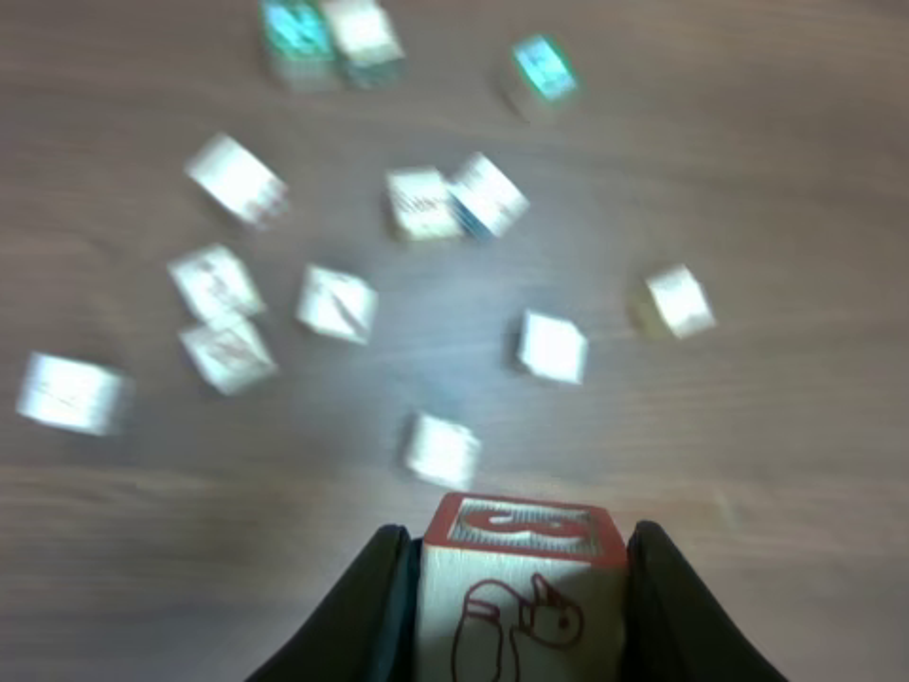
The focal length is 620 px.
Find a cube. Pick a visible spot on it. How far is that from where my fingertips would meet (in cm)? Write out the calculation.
Where the fingertips would meet: at (495, 560), depth ≈ 9.5 cm
Cube: at (523, 557), depth ≈ 8.2 cm
Ahead = object depth - fingertip depth = 8.2 - 9.5 = -1.3 cm
Right of the fingertips ≈ 0.4 cm
Down from the fingertips ≈ -0.5 cm
Straight-line distance = sqrt(ahead^2 + right^2 + down^2) = sqrt((-1.3)^2 + 0.4^2 + (-0.5)^2) = 1.4 cm
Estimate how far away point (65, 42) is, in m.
0.33
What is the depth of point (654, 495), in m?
0.40
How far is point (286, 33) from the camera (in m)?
0.33
